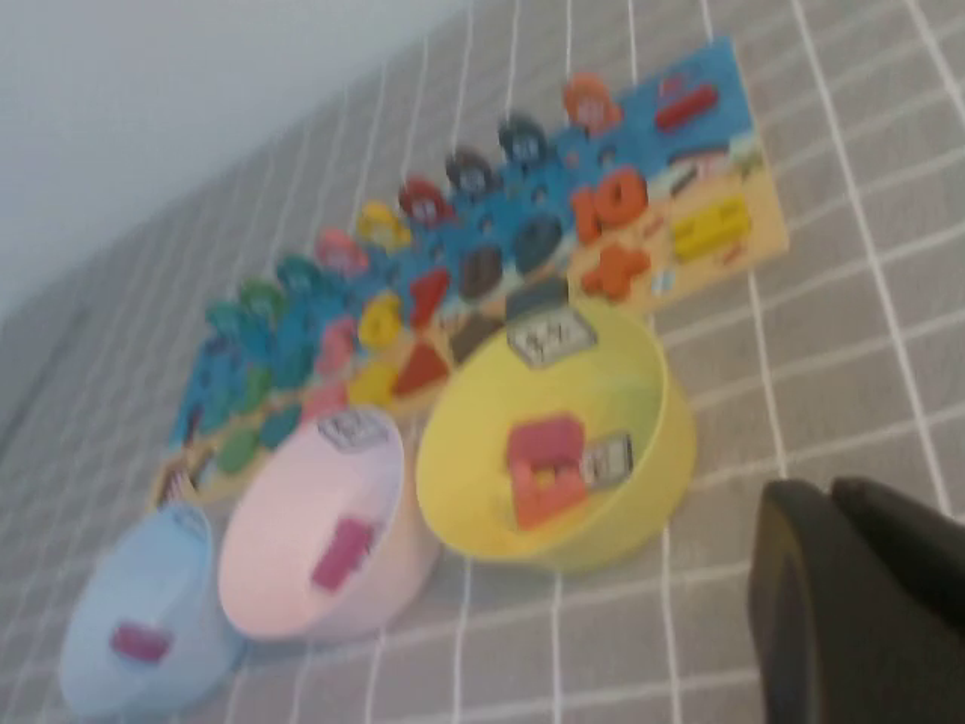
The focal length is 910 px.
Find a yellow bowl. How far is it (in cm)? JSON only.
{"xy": [650, 451], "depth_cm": 31.1}
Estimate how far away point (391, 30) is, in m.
0.795
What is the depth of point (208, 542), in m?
0.497
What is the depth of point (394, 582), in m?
0.393
